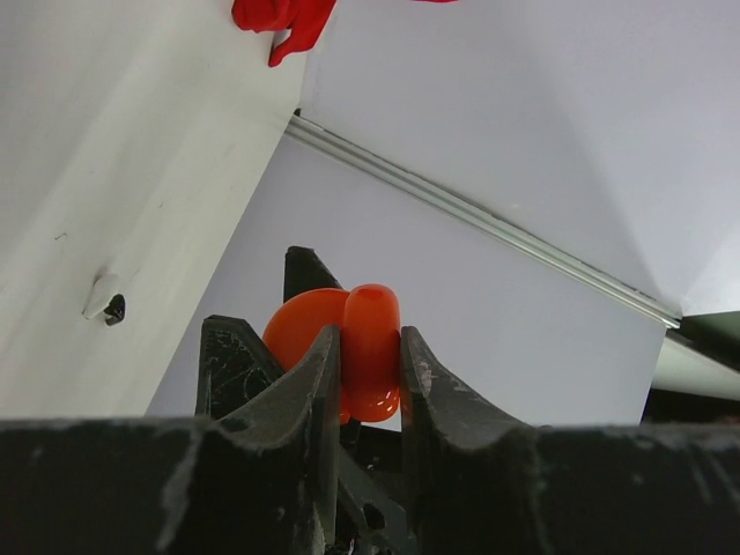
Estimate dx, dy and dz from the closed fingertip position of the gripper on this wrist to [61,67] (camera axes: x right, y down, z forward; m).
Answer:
(-0.114, -0.097, 0.016)

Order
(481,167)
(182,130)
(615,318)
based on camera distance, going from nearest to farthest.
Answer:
(182,130) → (481,167) → (615,318)

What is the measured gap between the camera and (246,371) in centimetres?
14.0

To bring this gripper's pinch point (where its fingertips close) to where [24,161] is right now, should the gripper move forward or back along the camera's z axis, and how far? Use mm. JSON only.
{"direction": "forward", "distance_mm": 19}

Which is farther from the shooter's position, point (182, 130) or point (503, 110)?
point (503, 110)

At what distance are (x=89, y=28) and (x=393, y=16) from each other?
43.8 cm

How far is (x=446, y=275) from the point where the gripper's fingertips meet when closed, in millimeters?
741

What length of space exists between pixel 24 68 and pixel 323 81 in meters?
0.61

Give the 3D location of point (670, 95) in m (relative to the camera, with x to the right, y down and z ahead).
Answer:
(0.315, -0.195, 0.480)

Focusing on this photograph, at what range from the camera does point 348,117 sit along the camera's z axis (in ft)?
2.54

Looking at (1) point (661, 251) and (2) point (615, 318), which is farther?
(2) point (615, 318)

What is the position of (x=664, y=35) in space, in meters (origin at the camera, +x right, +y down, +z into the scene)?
(0.270, -0.227, 0.419)

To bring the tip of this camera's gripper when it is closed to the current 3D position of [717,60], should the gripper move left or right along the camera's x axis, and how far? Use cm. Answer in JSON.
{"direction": "right", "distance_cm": 32.5}

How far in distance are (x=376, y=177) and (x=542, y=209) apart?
1.025 feet

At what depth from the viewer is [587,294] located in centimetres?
95.0

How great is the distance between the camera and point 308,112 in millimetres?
814

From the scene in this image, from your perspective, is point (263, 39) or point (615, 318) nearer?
point (263, 39)

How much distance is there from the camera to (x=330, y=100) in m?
0.75

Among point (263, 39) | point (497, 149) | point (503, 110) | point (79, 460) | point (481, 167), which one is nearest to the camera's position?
point (79, 460)

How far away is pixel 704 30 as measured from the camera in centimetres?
40.1

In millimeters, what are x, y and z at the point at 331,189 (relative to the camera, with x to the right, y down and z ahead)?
(-86, -163, 844)

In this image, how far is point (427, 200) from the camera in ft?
2.88

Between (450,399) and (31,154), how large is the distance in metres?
0.18

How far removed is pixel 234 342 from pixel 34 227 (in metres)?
0.12

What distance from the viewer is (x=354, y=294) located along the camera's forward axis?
146mm

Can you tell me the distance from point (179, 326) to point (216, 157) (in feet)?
1.00

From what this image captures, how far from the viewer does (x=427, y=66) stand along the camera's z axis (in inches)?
23.06
